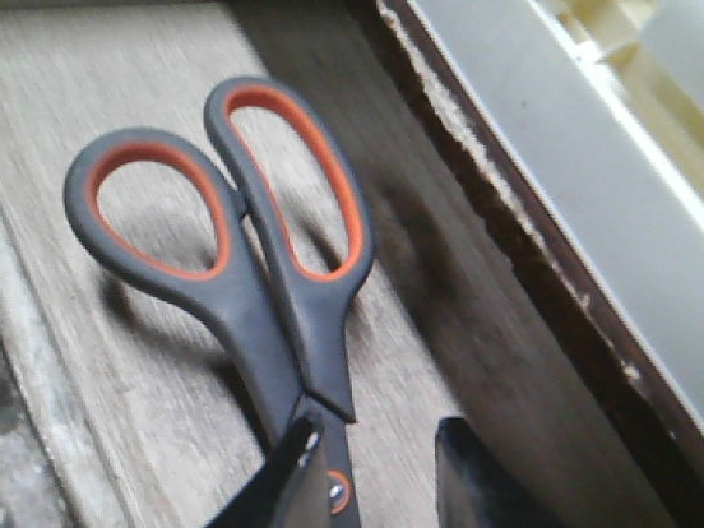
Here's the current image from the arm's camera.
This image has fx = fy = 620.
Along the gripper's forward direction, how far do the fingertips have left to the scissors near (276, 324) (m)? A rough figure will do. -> 0.05 m
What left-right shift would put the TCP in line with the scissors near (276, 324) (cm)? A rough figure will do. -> left by 3 cm
